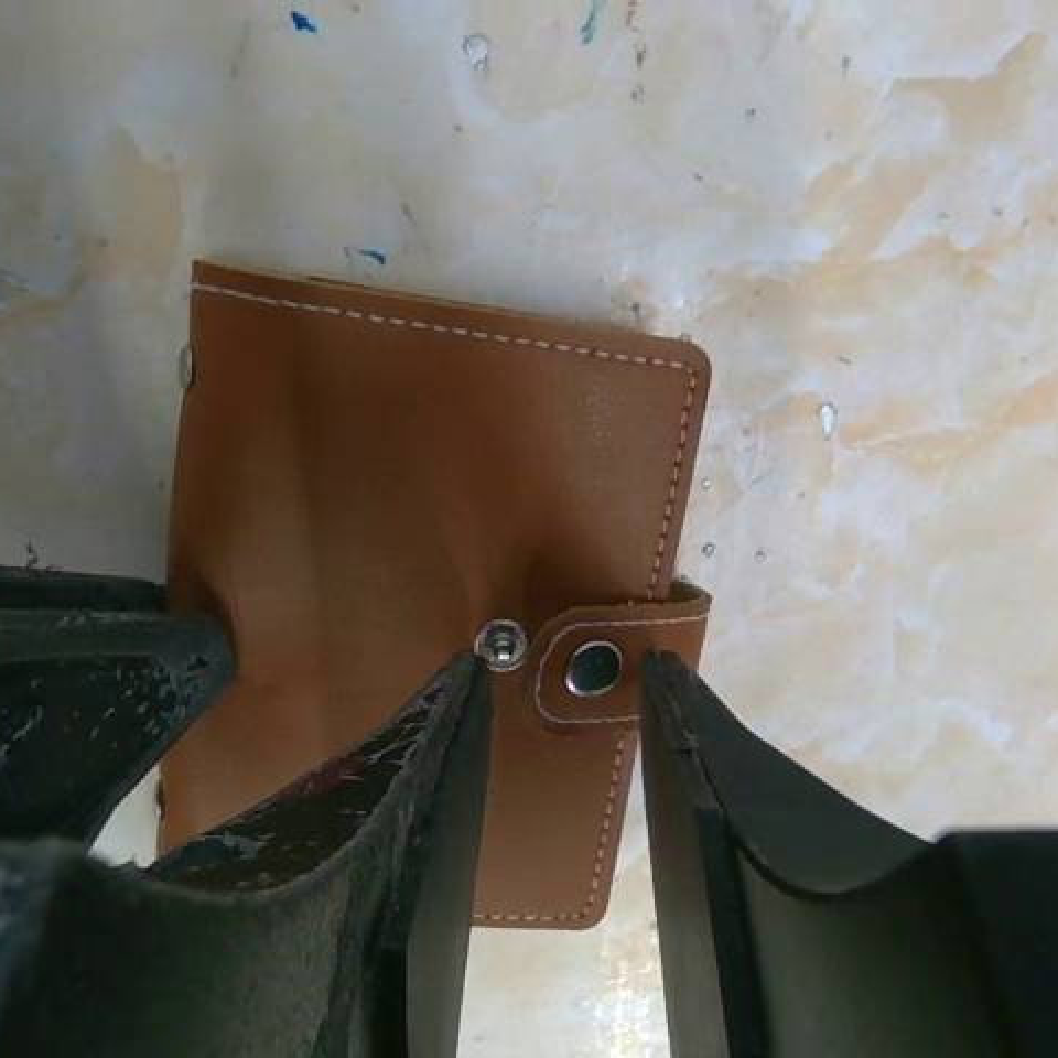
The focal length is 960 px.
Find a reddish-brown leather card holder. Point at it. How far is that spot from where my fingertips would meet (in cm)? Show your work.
Where the fingertips would meet: at (568, 667), depth ≈ 14.9 cm
Reddish-brown leather card holder: at (439, 446), depth ≈ 14.9 cm
Ahead = object depth − fingertip depth = 14.9 − 14.9 = 0.0 cm
Right of the fingertips ≈ -2.0 cm
Down from the fingertips ≈ -3.4 cm
Distance = √(ahead² + right² + down²) = √(0.0² + (-2.0)² + (-3.4)²) = 3.9 cm
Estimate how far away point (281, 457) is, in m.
0.147
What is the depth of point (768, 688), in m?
0.186
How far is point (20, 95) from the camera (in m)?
0.136
